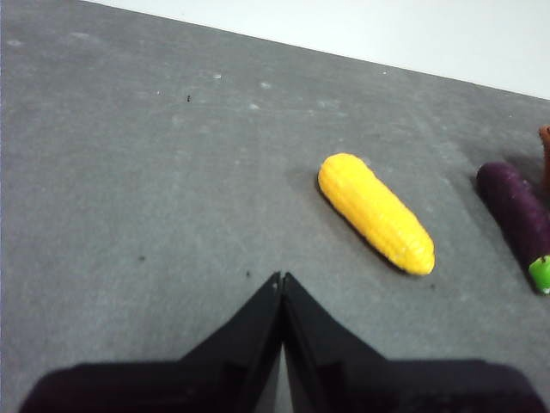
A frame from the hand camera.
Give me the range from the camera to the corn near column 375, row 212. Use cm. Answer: 31.0 cm or so.
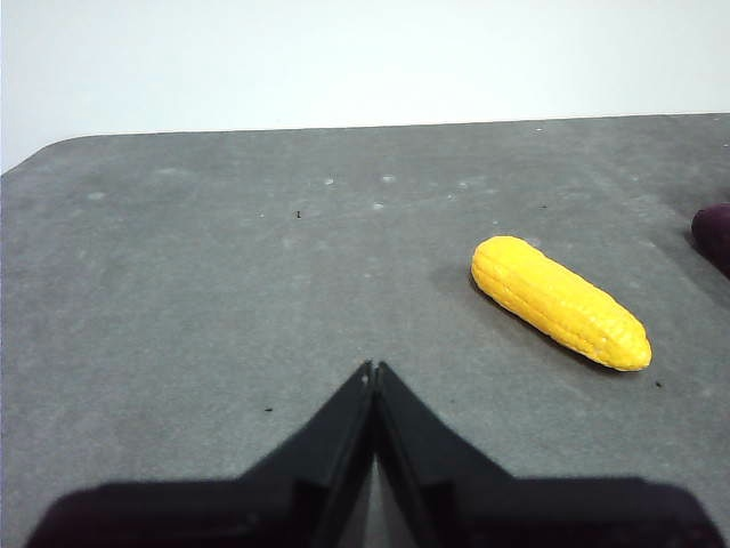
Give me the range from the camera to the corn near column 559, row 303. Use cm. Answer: 30.9 cm or so.
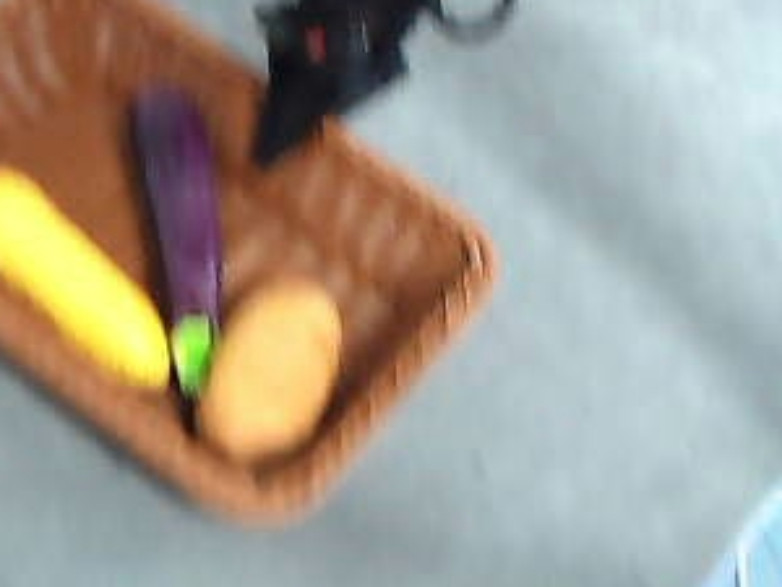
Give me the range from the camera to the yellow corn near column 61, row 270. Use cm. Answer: 57.7 cm or so.
